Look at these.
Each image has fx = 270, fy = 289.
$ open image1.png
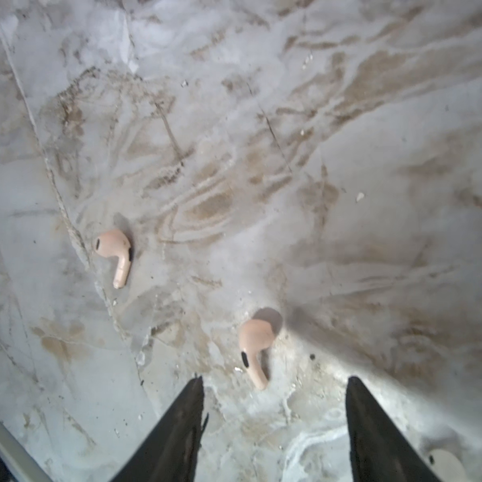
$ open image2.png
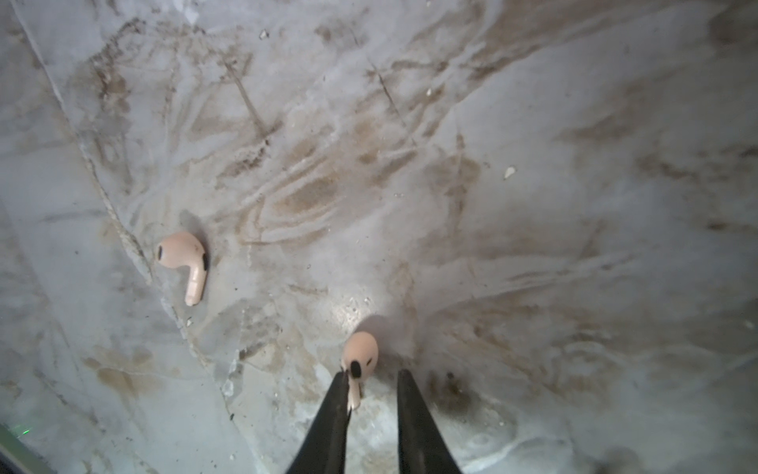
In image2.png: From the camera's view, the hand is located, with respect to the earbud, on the right.
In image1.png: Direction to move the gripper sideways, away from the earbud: right.
